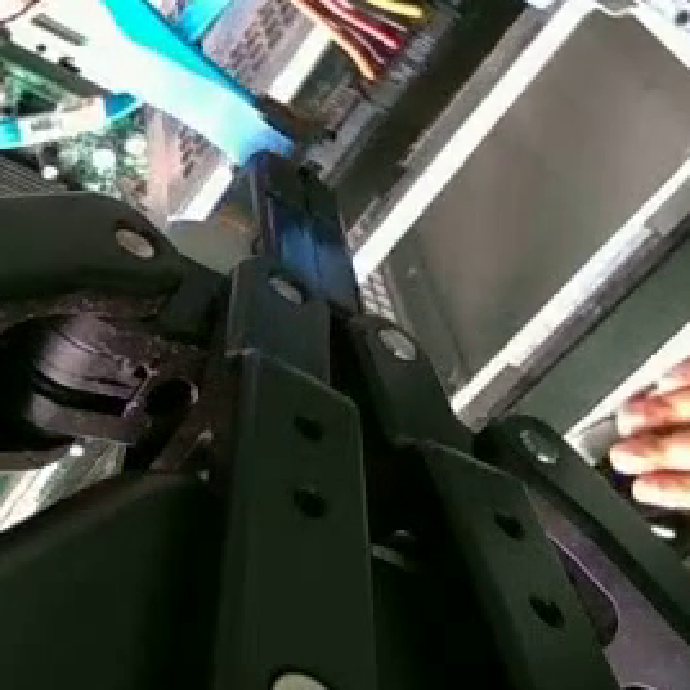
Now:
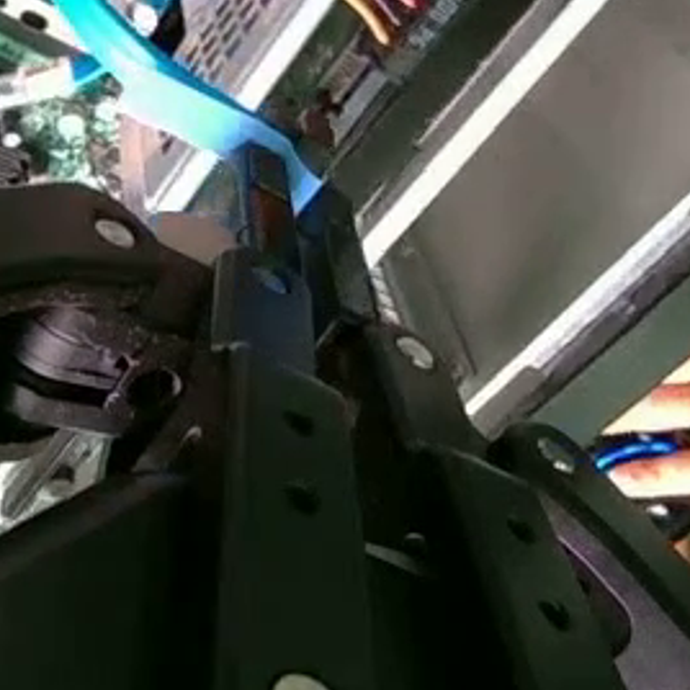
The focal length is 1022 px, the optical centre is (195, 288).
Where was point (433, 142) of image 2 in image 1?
[417, 164]
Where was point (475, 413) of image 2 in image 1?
[460, 408]
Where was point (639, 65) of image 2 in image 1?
[611, 100]
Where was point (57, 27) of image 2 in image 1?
[92, 68]
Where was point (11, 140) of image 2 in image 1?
[49, 172]
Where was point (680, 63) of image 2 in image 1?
[645, 96]
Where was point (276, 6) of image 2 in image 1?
[281, 48]
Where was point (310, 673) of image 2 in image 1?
on the gripper
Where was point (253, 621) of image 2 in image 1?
on the gripper
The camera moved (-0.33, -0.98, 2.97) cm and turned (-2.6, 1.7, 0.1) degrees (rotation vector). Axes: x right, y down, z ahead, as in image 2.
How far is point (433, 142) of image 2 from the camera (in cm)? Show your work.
Match in image 1: (417, 164)
Lens distortion: small
With the camera's turn undone = (417, 164) rotated by (2.6, -1.7, -0.1) degrees = (387, 117)
Disparity in x = 387 - 433 = -46 px
Pixels from centre = 387 - 195 = 192 px
Depth = (focal length * move right - pixels from centre * move ahead) / disparity = (1022 * (-0.33) - 192 * 2.97) / (-46) = (-337.26 - 570.24) / (-46) = -907.5 / (-46) = 19.7 cm
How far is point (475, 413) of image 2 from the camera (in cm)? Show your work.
Match in image 1: (460, 408)
Lens distortion: small
With the camera's turn undone = (460, 408) rotated by (2.6, -1.7, -0.1) degrees = (427, 360)
Disparity in y = 360 - 413 = -53 px
Pixels from centre = 360 - 288 = 72 px
Depth = (focal length * move down - pixels from centre * move ahead) / disparity = (1022 * (-0.98) - 72 * 2.97) / (-53) = (-1001.56 - 213.84) / (-53) = -1215.4 / (-53) = 22.9 cm
